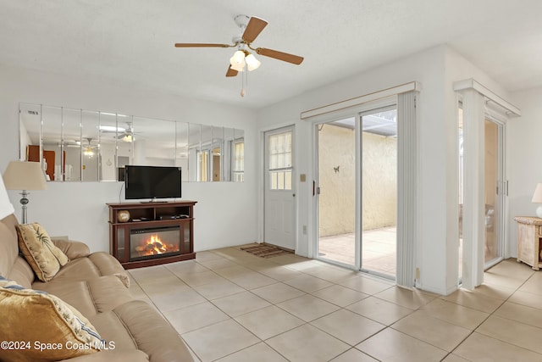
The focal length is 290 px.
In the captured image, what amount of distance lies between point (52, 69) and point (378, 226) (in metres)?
6.43

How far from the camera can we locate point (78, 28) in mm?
2760

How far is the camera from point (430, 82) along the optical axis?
316cm

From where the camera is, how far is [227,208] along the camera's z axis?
537 cm

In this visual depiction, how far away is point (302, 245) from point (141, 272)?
2.44 m

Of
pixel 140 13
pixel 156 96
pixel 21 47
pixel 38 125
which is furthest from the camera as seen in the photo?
pixel 156 96

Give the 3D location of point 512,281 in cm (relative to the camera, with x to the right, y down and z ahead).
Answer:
(296, 122, 354)

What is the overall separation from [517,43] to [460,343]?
3075mm

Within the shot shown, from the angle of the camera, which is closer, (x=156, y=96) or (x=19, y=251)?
(x=19, y=251)

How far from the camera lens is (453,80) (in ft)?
10.4

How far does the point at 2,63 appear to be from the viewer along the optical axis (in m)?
3.51

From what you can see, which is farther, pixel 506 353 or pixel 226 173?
pixel 226 173

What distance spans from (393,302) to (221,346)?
5.76ft

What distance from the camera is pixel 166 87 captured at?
4.43 m

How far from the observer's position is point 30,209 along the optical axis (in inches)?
144

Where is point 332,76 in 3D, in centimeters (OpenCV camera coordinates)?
(85, -144, 400)

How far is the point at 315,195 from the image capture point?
4578mm

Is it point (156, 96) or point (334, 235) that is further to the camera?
point (334, 235)

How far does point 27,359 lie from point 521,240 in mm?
5608

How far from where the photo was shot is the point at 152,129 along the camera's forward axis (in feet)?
15.1

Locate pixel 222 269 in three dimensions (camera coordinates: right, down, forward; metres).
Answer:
(-0.68, 1.22, 4.01)

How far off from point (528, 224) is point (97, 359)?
527 cm

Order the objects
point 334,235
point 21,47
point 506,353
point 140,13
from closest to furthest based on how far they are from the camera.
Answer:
1. point 506,353
2. point 140,13
3. point 21,47
4. point 334,235
